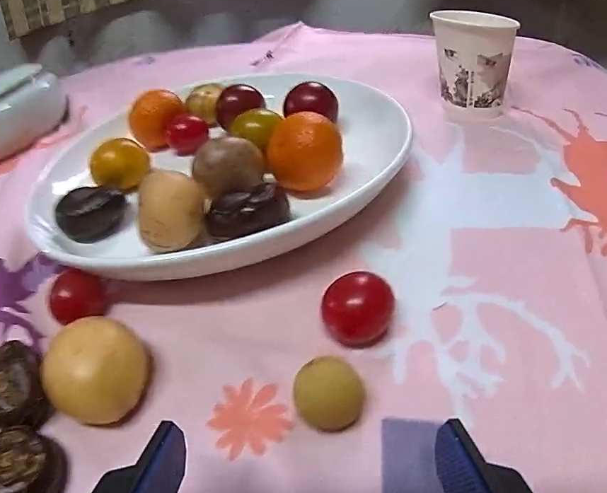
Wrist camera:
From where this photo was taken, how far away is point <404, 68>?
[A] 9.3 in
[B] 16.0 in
B
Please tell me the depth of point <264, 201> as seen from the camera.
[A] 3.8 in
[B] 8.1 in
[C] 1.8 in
B
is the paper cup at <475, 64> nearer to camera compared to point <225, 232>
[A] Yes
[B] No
B
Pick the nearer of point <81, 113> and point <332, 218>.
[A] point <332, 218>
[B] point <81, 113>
A
